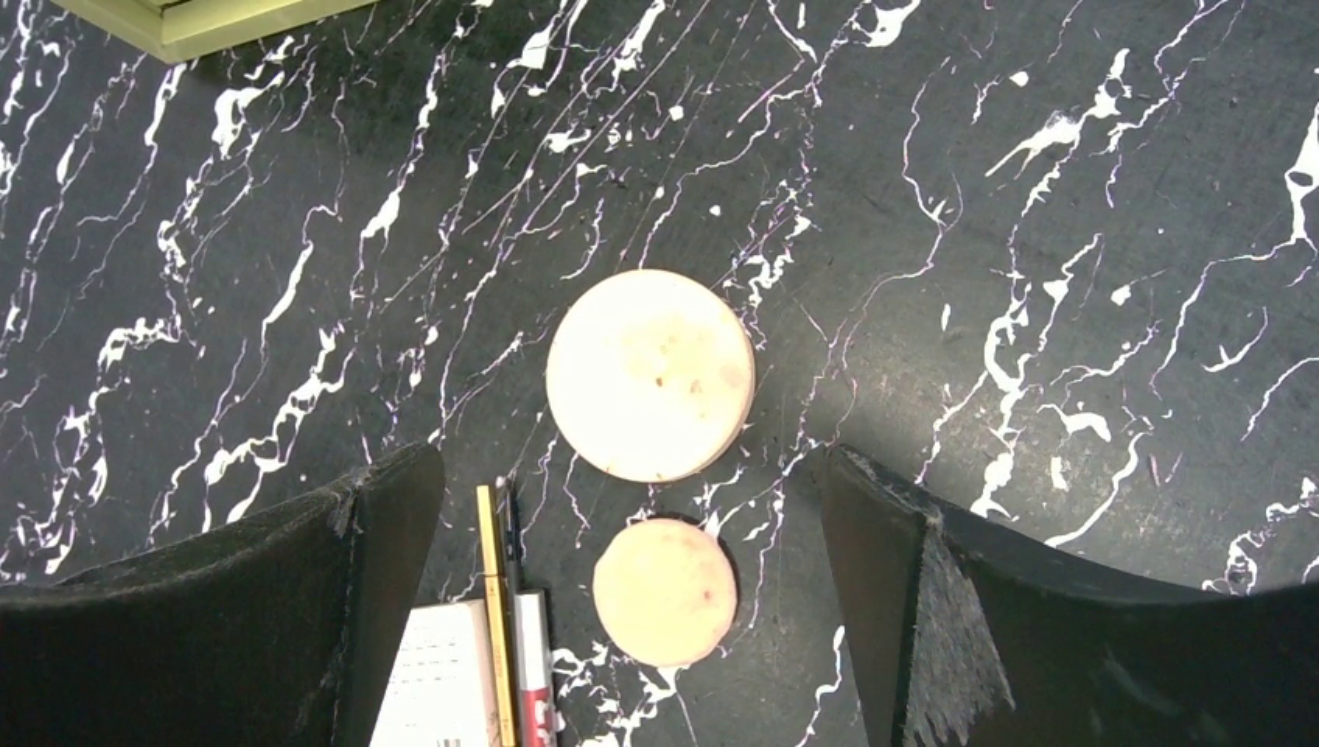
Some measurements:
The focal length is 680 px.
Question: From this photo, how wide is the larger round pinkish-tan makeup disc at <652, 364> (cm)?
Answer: 8.8 cm

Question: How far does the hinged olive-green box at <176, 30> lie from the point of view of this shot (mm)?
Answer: 346 mm

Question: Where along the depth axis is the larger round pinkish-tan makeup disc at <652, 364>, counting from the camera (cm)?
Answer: 27.7 cm

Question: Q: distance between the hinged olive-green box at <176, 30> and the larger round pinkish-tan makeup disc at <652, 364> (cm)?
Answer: 31.2 cm

